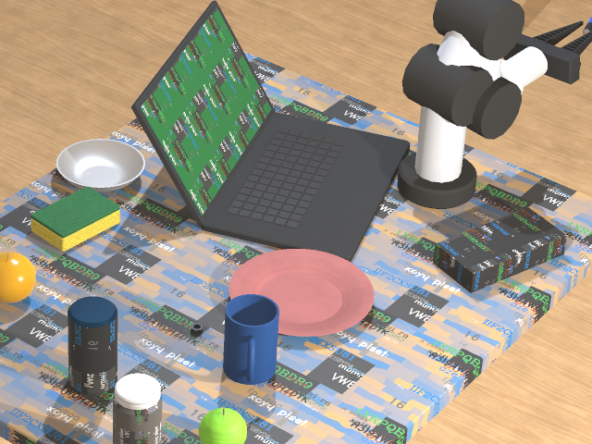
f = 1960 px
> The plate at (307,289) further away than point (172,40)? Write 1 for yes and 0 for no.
0
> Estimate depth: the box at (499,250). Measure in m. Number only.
2.90
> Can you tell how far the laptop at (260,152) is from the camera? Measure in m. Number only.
3.13
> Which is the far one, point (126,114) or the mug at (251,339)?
point (126,114)
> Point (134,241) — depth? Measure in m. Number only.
2.93
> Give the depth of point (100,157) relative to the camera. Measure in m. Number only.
3.10
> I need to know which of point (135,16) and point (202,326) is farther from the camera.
point (135,16)
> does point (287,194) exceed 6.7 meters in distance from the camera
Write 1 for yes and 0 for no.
0
